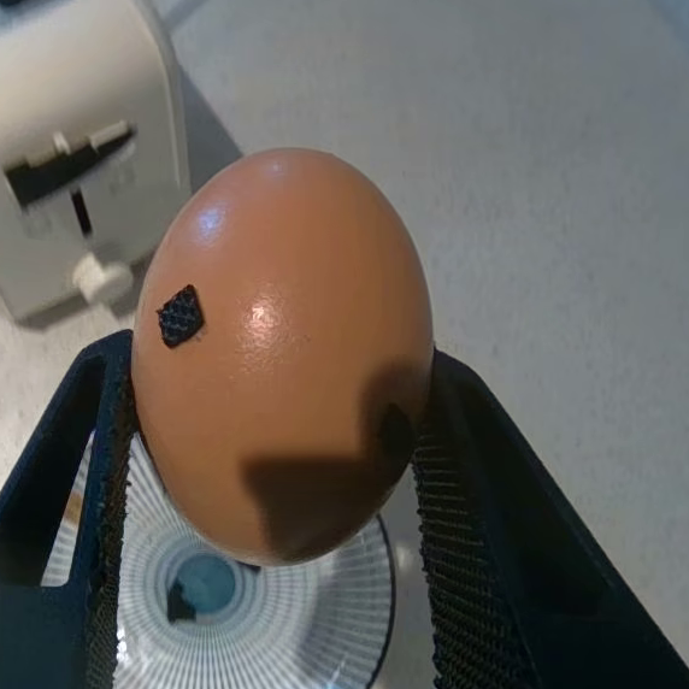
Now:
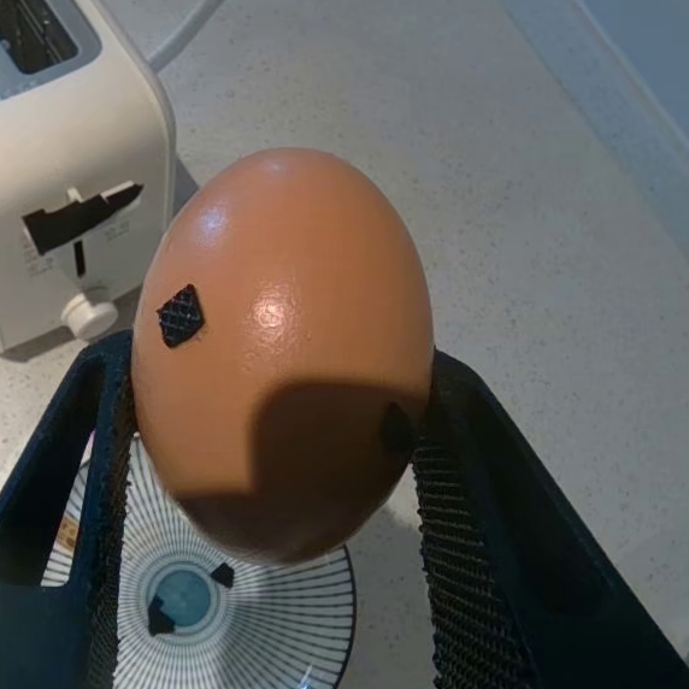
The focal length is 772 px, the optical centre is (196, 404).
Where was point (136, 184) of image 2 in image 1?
[130, 127]
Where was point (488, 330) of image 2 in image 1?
[559, 285]
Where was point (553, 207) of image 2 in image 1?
[640, 143]
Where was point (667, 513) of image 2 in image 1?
out of view
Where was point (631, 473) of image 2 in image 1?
out of view
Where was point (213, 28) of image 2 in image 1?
out of view
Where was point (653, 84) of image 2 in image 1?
out of view
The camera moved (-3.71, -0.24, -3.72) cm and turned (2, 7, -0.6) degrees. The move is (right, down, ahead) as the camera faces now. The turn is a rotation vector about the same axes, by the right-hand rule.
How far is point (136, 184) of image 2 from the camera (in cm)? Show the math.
Match in image 1: (130, 127)
Lens distortion: small
Corrected for the turn = (130, 127) rotated by (-2, -7, 0.6) degrees = (38, 151)
Disparity in x = 38 - 136 = -98 px
Pixels from centre = 38 - 196 = -158 px
Depth = (focal length × move right - pixels from centre × move ahead) / disparity = (772 × (-3.71) - (-158) × (-3.72)) / (-98) = (-2864.12 - 587.76) / (-98) = -3451.88 / (-98) = 35.2 cm
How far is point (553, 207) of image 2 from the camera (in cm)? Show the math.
Match in image 1: (640, 143)
Lens distortion: too large to triangulate
Estimated depth ≈ 54.7 cm
